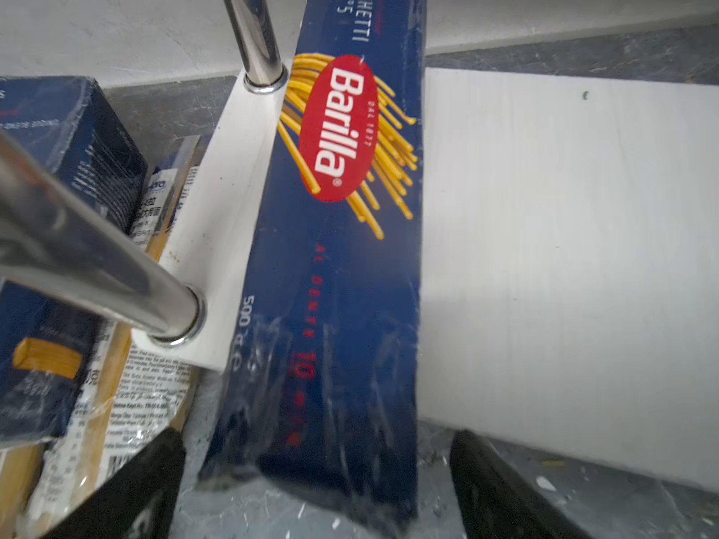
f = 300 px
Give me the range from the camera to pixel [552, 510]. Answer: 69 millimeters.
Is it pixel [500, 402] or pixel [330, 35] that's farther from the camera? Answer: Pixel [330, 35].
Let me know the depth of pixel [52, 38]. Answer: 265 millimeters.
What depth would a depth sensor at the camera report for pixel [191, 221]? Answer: 157 millimeters.
